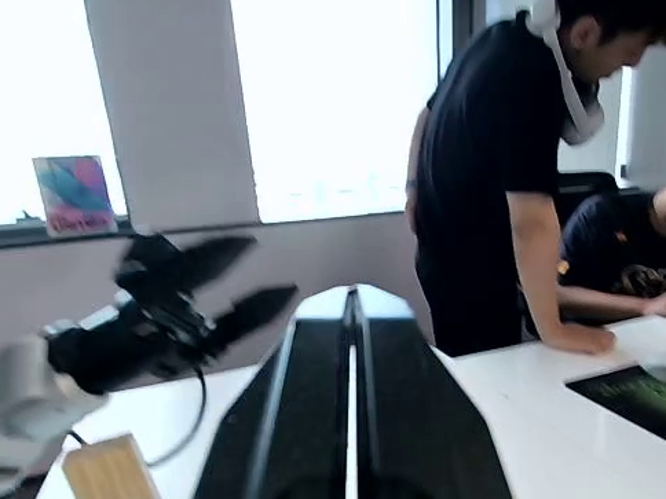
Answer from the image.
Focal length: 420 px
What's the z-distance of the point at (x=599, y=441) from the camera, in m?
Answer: The point at (x=599, y=441) sits about 0.541 m away.
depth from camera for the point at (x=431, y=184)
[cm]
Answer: About 94.9 cm.
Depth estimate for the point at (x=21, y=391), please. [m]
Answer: It's roughly 0.262 m from the lens.
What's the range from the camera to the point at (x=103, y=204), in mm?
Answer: About 1664 mm.
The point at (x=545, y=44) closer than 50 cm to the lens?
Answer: No.
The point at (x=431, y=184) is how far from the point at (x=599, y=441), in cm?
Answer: Roughly 59.3 cm in a straight line.
